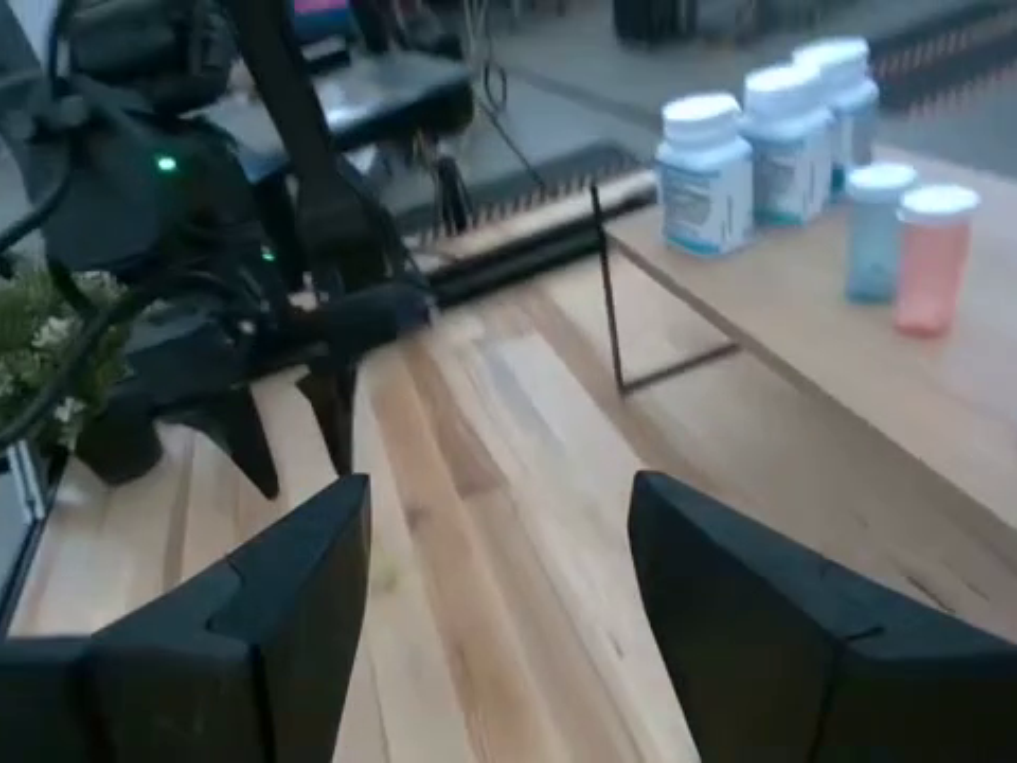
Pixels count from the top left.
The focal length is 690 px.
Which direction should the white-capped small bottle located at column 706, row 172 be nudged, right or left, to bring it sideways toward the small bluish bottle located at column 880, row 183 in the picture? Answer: right
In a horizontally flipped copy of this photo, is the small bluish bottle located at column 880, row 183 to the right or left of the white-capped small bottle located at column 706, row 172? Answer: left
